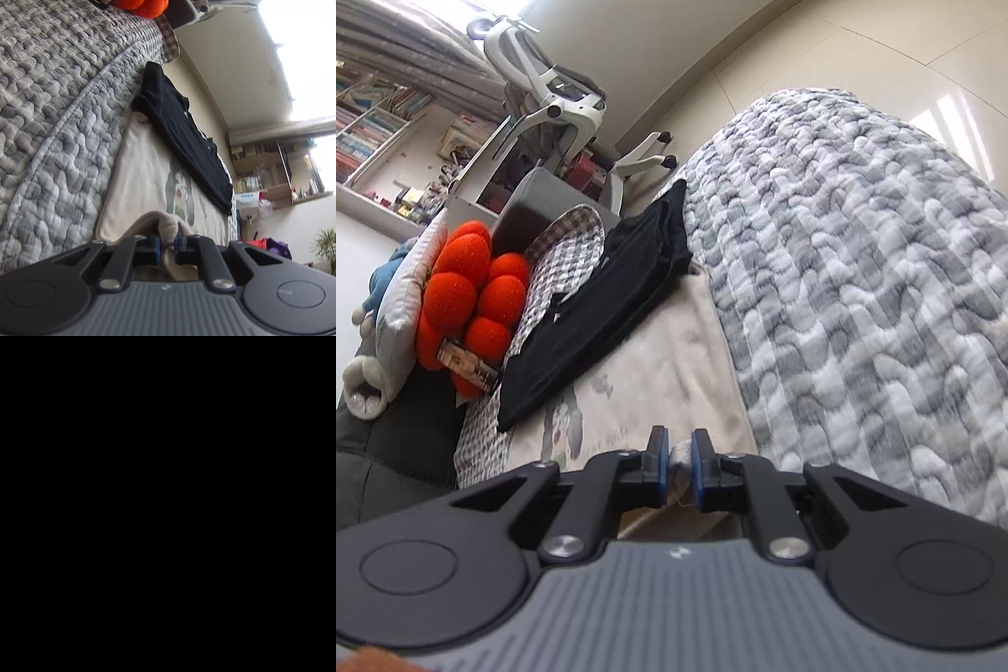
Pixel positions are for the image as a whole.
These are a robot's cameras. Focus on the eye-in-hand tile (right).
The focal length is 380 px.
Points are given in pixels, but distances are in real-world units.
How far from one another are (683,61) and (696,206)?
6.815 feet

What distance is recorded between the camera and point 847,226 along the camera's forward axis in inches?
8.77

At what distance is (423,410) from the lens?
3.003ft

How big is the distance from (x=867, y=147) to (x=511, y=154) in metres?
2.192

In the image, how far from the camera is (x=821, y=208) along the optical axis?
245 millimetres

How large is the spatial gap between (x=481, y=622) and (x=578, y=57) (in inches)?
96.68

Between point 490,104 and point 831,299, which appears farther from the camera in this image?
point 490,104

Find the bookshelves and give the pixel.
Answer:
(343, 134)

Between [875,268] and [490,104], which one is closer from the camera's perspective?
[875,268]

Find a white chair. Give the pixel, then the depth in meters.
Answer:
(550, 98), 1.250 meters

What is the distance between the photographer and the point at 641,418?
300mm

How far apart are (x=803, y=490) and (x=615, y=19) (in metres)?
2.379

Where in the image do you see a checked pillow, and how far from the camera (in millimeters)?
(565, 254), 854 millimeters

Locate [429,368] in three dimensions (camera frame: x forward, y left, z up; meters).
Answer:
(0.818, 0.605, -0.076)

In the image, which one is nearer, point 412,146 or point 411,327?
point 411,327

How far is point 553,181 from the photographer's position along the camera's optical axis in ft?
3.173

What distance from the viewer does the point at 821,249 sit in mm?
231

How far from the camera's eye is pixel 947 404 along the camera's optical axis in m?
0.136

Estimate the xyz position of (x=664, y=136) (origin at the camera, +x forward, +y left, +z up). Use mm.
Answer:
(1766, 40, 1012)

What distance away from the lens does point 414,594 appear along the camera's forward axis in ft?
0.124

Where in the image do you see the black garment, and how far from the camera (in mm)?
[597,315], 423 mm
